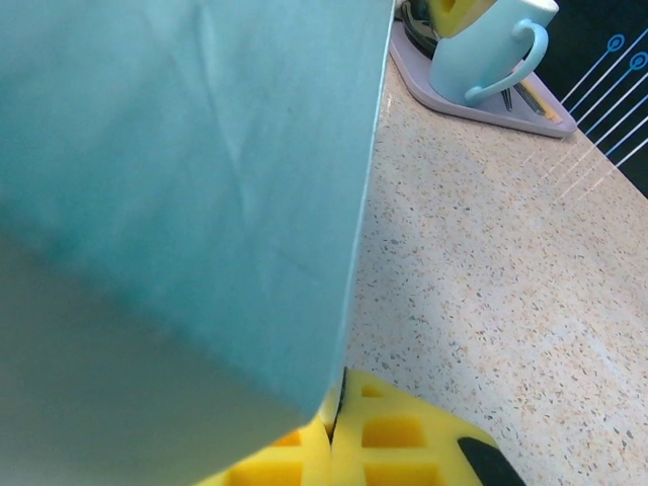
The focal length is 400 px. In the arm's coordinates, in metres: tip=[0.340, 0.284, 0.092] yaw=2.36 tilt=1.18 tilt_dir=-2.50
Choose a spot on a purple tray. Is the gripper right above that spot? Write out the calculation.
Purple tray: pixel (412, 65)
Going straight down, the gripper lands at: (257, 465)
Gap right in the image ≈ 0.122 m
Gap up in the image ≈ 0.391 m
Image right, in the arm's axes = (cos(yaw), sin(yaw)) = (cos(2.36), sin(2.36)) = (-0.710, 0.704)
Image up, in the arm's axes = (-sin(yaw), cos(yaw)) = (-0.704, -0.710)
Move = gap right · image right + gap up · image up = 0.122 · (-0.710, 0.704) + 0.391 · (-0.704, -0.710) = (-0.362, -0.192) m
Target = tip + move = (0.340, 0.284) + (-0.362, -0.192) = (-0.022, 0.092) m
Length of the move = √((-0.362)² + (-0.192)²) = 0.410 m
Lined up (within 0.02 m)? 0.410 ≥ 0.02, so no
